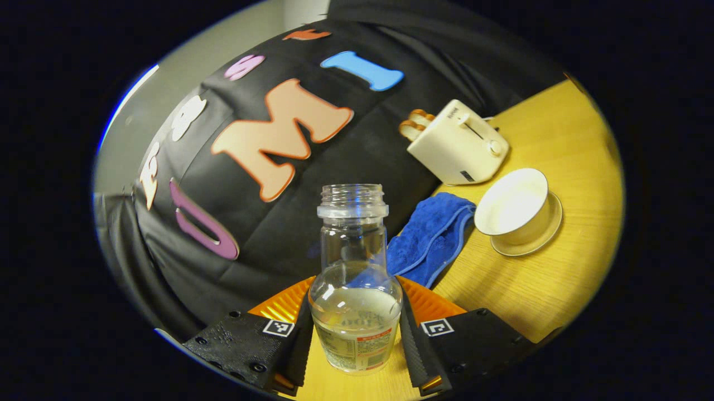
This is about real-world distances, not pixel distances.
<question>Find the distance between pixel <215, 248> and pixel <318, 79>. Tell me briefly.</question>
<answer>About 70.7 cm, straight-line.</answer>
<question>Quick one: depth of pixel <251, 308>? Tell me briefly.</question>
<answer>It's roughly 44.3 cm from the lens.</answer>
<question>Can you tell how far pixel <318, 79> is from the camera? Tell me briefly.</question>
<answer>Around 43.4 cm.</answer>
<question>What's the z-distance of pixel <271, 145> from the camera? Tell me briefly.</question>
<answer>Depth: 41.4 cm.</answer>
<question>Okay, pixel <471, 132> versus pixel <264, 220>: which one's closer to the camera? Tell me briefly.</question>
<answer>That's pixel <471, 132>.</answer>
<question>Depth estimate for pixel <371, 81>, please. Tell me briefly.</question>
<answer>It's about 44.8 cm away.</answer>
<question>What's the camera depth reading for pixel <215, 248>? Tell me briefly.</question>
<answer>43.0 cm or so.</answer>
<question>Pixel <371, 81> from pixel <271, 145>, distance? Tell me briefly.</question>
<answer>Approximately 38.7 cm.</answer>
